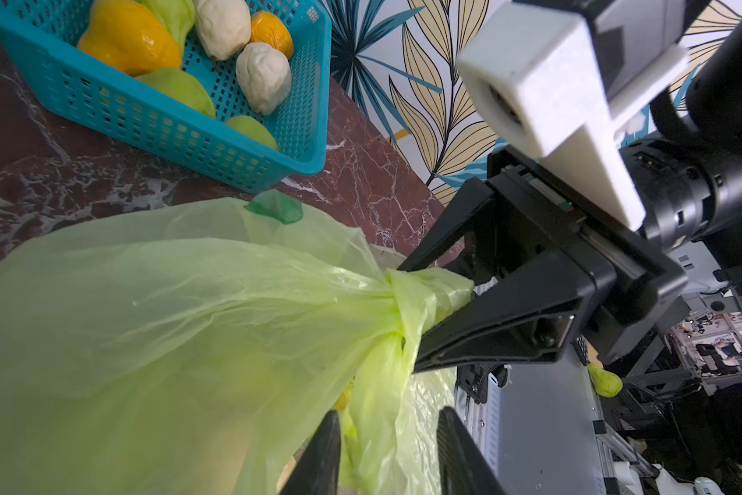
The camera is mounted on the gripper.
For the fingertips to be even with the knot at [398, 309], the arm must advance 4.1cm.
